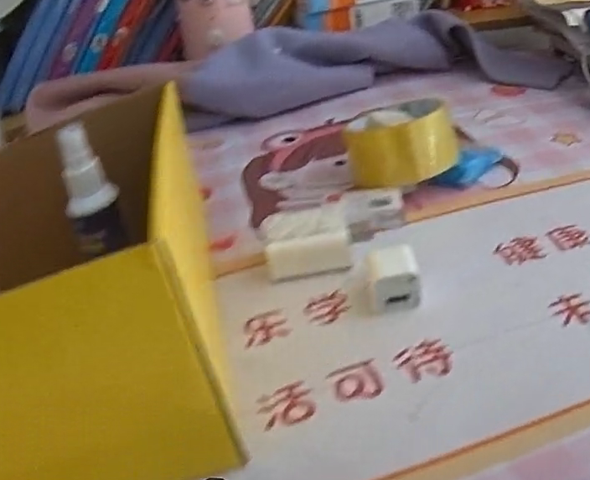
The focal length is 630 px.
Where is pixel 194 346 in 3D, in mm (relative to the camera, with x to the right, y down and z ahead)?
(-38, 38, 228)

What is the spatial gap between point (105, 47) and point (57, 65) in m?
0.066

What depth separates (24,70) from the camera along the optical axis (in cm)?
73.3

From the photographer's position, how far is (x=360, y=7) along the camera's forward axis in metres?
0.711

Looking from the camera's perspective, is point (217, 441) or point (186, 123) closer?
point (217, 441)

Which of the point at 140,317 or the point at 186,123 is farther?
the point at 186,123

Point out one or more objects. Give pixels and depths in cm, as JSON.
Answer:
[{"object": "small white charger cube", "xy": [393, 279], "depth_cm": 32.3}, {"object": "spray bottle", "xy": [90, 199], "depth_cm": 35.2}, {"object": "yellow tape roll", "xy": [401, 142], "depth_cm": 41.6}, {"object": "yellow cardboard box", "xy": [10, 375], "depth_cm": 21.4}]

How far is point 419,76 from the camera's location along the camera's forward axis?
67.2cm

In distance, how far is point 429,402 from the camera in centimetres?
27.4

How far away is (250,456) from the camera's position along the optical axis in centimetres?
26.8

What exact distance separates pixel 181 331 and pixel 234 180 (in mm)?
310

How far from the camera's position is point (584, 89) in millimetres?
586

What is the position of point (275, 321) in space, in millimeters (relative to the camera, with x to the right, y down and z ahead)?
(-11, 45, 348)

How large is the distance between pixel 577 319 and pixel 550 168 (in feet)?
0.592

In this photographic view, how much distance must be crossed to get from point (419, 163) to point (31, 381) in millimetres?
291

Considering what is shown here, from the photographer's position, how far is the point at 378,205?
0.417 meters

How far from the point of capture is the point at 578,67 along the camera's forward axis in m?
0.641

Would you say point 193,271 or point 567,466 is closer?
point 567,466
